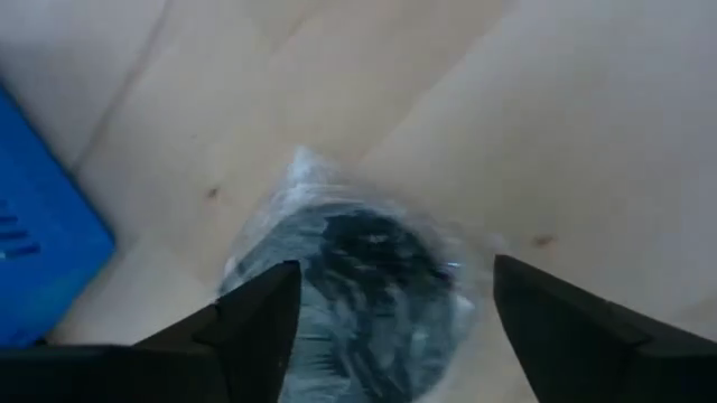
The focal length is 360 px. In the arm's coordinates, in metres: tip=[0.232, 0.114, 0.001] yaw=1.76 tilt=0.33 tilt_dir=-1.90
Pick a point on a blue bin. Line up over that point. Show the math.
Blue bin: pixel (53, 247)
Going straight down, the gripper lands at: (406, 249)
Offset right in the image ≈ -0.144 m
Offset up in the image ≈ -0.004 m
Image right, in the arm's axes = (cos(yaw), sin(yaw)) = (cos(1.76), sin(1.76)) = (-0.188, 0.982)
Image up, in the arm's axes = (-sin(yaw), cos(yaw)) = (-0.982, -0.188)
Move = offset right × image right + offset up × image up = -0.144 × (-0.188, 0.982) + (-0.004) × (-0.982, -0.188) = (0.031, -0.141) m
New position = tip + move = (0.232, 0.114) + (0.031, -0.141) = (0.263, -0.027) m
Length of the move = √(0.031² + (-0.141)²) = 0.144 m
Lined up already (within 0.02 m)? 0.144 ≥ 0.02, so no
